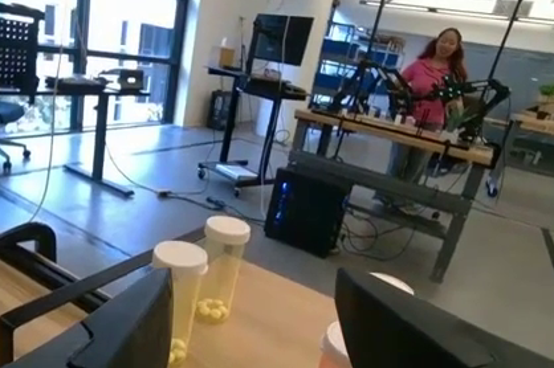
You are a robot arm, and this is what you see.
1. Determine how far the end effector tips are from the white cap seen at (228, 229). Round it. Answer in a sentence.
Measured from the fingertips, the white cap seen at (228, 229) is 6 inches away.
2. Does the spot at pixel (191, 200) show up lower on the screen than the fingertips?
No.
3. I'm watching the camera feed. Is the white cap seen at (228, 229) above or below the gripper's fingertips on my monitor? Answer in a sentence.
The white cap seen at (228, 229) appears above the gripper's fingertips in the image.
